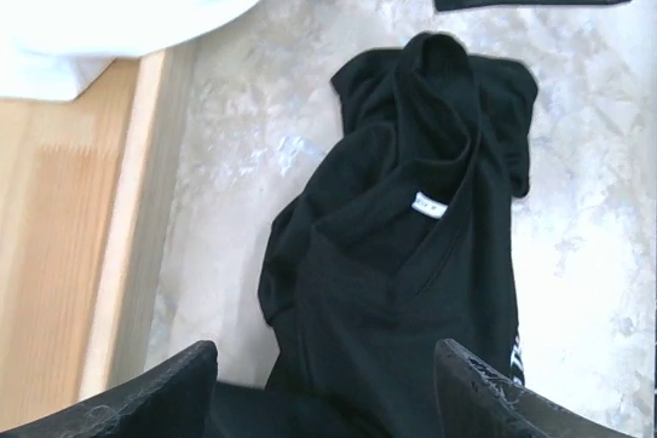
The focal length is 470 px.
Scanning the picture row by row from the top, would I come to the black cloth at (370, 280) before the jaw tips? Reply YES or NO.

YES.

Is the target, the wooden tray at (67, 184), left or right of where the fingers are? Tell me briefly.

Left, that's it.

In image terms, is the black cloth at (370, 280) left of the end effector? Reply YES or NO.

NO

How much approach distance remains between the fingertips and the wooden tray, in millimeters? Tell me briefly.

182 millimetres or so.

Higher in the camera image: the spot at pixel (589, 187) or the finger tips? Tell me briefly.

In the camera image, the spot at pixel (589, 187) appears higher than the finger tips.

